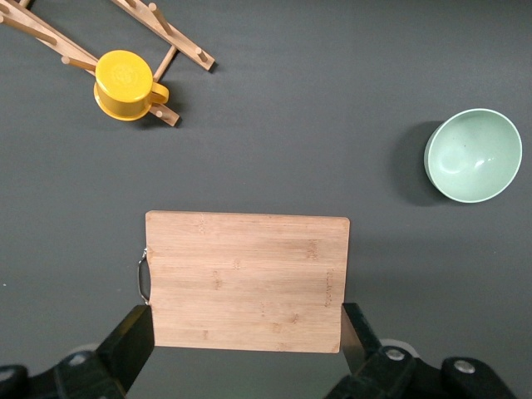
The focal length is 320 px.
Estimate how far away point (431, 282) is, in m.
0.54
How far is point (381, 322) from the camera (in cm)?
55.5
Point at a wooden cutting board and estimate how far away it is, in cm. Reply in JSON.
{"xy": [245, 278], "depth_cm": 53.6}
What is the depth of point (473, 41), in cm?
48.3
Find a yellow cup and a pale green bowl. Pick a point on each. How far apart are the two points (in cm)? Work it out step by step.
Yellow cup: pixel (125, 83), depth ≈ 39.8 cm
Pale green bowl: pixel (474, 155), depth ≈ 50.2 cm
Difference across the image ≈ 50.6 cm
Depth difference = 50.2 - 39.8 = 10.4 cm
Total distance = sqrt(difference across the image^2 + depth difference^2) = sqrt(50.6^2 + 10.4^2) = 51.7 cm
